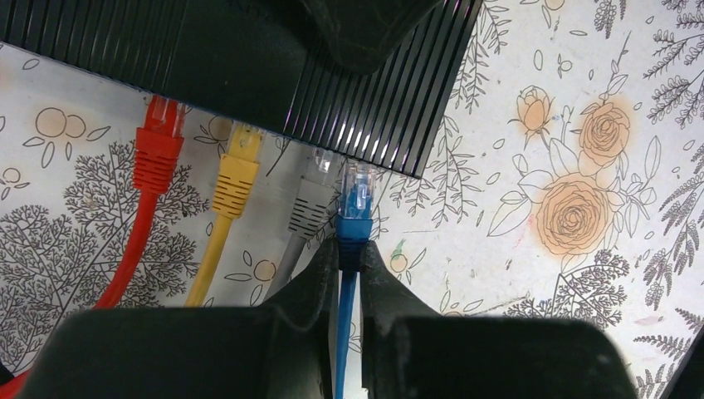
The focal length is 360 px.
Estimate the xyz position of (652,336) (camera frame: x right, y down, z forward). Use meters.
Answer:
(0.162, 0.072, 0.192)

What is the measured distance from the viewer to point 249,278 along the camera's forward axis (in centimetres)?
15.1

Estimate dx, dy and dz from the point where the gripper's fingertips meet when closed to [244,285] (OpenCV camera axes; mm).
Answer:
(-44, 16, 2)

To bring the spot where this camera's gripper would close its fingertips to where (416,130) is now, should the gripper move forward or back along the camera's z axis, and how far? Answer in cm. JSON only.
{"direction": "back", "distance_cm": 2.6}

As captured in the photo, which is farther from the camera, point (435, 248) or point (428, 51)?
point (435, 248)

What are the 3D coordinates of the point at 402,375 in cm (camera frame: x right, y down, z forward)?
(0.4, 1.5, 3.2)

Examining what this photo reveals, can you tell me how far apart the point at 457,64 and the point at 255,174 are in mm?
80

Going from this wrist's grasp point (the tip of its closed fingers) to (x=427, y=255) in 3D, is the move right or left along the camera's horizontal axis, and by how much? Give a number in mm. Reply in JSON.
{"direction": "right", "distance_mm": 36}

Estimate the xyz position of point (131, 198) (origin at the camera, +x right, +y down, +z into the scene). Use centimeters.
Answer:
(-8.7, -0.2, 13.8)

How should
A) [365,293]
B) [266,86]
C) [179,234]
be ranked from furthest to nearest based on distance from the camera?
[179,234]
[266,86]
[365,293]

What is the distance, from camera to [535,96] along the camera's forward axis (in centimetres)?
15.8

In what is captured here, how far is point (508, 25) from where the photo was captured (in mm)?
150

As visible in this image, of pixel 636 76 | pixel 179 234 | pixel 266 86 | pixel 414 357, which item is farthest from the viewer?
pixel 636 76

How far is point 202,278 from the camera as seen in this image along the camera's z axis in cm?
13.2

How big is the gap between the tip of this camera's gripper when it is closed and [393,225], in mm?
23

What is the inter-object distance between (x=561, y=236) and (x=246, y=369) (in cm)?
17.9

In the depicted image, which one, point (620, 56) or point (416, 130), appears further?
point (620, 56)

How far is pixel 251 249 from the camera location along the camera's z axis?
149 mm

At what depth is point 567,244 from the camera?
0.174 m

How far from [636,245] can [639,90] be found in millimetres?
77

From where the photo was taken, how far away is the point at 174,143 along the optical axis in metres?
0.121

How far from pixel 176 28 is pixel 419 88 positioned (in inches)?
3.10

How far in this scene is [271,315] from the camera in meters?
0.036

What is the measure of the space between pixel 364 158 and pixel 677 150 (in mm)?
165

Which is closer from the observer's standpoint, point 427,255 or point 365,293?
point 365,293

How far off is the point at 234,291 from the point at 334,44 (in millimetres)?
107

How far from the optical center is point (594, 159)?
6.61 inches
